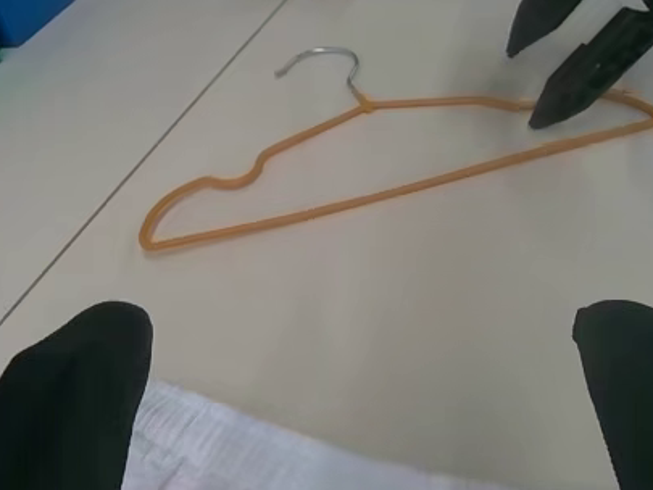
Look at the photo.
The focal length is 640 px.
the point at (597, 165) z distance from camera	32.2 centimeters
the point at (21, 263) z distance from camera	32.9 centimeters
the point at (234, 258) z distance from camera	30.9 centimeters
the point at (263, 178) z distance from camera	35.5 centimeters
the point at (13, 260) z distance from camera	33.2 centimeters
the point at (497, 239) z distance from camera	29.5 centimeters
